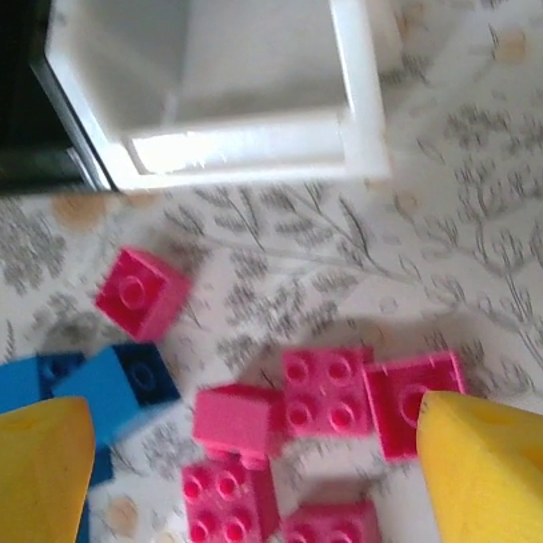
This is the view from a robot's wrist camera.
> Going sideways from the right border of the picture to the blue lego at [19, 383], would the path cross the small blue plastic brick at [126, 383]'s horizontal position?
yes
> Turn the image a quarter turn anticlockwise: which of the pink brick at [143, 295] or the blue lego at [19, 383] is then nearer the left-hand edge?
the pink brick
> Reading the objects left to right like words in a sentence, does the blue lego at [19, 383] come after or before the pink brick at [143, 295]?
before
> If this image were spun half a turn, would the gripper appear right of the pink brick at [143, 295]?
no
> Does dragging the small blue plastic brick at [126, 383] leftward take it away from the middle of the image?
yes
